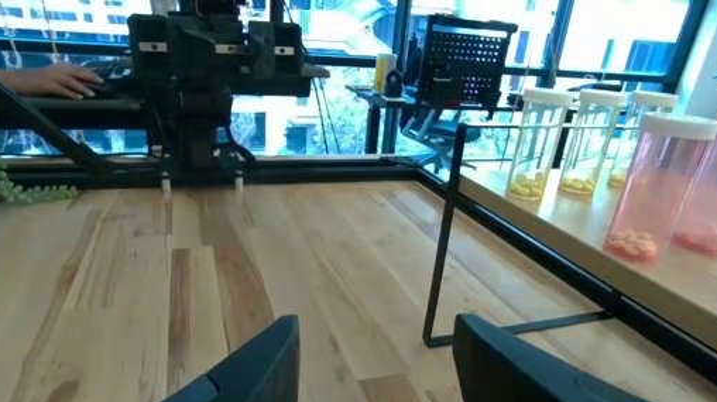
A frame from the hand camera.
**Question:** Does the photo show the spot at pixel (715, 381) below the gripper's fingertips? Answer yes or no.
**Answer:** yes

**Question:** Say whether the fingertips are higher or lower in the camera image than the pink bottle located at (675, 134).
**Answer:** lower

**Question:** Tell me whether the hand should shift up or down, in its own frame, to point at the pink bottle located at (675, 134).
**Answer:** up

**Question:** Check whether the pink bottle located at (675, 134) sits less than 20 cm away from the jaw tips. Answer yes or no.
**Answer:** yes

